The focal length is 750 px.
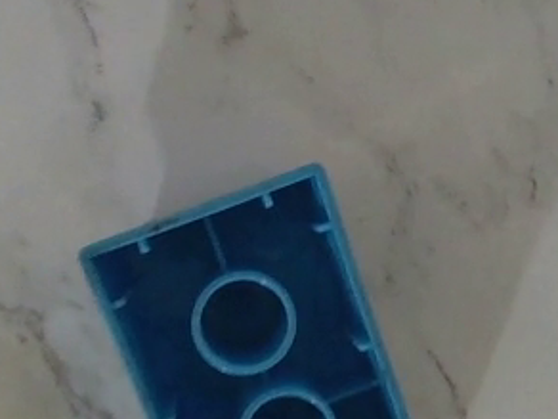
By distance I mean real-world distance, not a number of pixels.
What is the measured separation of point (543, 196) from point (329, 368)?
46 mm

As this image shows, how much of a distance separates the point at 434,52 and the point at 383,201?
24 mm

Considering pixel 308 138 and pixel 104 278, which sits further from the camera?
pixel 308 138

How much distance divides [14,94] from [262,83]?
36 mm

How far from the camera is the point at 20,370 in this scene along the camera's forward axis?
0.113 m

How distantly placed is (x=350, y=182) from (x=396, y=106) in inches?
0.54

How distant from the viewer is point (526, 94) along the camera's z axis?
120 mm

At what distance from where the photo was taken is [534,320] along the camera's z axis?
0.396 feet

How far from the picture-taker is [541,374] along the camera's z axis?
0.121m

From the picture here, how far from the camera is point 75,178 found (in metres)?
0.113

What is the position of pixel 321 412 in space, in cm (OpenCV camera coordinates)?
(0.6, 2.6, 9.5)

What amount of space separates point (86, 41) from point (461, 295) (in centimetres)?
6.9

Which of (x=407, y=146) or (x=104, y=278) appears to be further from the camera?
(x=407, y=146)

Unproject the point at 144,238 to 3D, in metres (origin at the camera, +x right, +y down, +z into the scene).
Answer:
(-0.016, 0.004, 0.091)

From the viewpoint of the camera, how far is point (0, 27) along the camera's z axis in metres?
0.112

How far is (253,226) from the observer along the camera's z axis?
10.2cm

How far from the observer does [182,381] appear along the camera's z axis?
0.338ft

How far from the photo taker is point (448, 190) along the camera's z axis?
11.9cm

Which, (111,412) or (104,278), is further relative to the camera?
(111,412)

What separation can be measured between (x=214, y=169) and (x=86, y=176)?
0.019m

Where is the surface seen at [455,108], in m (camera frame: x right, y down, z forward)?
(0.028, -0.016, 0.119)
